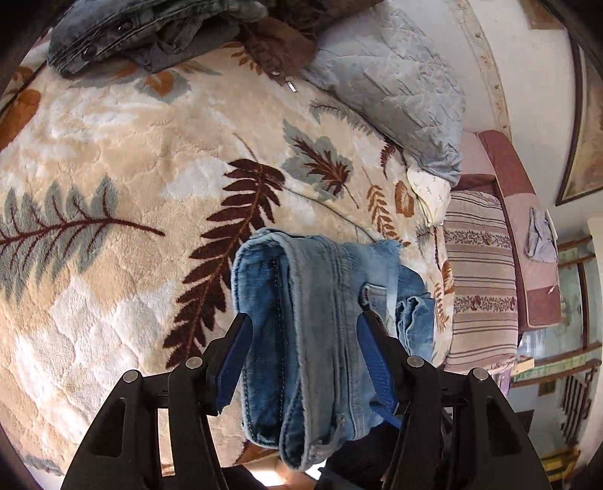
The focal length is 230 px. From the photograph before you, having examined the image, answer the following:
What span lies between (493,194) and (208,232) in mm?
1155

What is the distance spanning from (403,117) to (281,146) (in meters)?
0.37

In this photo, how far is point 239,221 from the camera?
0.612ft

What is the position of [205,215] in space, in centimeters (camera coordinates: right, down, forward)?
(-7.3, -3.1, 16.2)

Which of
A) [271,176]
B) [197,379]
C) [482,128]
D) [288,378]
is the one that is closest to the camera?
[197,379]

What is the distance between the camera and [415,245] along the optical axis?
494mm

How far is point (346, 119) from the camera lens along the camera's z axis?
40.7 centimetres

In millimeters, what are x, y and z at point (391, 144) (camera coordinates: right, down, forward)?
(242, -310, 561)

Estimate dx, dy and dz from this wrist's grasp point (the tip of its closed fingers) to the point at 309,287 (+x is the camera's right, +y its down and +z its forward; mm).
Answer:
(4, -16, 11)

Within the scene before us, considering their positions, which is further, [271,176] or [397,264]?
[397,264]

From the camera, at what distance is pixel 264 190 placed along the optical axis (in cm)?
21.5

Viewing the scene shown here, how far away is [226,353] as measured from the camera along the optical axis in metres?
0.09

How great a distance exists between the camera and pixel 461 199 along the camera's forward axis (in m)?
0.80

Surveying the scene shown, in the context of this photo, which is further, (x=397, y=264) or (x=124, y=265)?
(x=397, y=264)

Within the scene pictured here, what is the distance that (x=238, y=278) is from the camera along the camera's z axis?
16.4cm

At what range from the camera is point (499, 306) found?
2.053ft

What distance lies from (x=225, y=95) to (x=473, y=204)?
0.99 metres

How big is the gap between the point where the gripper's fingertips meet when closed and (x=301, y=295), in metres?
0.01

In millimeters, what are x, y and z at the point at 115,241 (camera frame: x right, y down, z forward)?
(-115, -9, 110)

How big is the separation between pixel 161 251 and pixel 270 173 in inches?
5.37

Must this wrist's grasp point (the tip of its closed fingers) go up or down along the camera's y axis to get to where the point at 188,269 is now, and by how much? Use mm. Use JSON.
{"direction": "up", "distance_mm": 26}

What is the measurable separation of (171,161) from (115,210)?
58mm

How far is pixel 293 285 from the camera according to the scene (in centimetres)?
13.2

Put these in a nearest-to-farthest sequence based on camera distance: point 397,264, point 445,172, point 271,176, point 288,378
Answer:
point 288,378
point 271,176
point 397,264
point 445,172

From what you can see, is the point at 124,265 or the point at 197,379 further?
the point at 124,265

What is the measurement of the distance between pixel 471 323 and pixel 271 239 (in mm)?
826

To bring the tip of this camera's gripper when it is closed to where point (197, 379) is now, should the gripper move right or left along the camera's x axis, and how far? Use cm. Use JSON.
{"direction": "left", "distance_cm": 3.8}
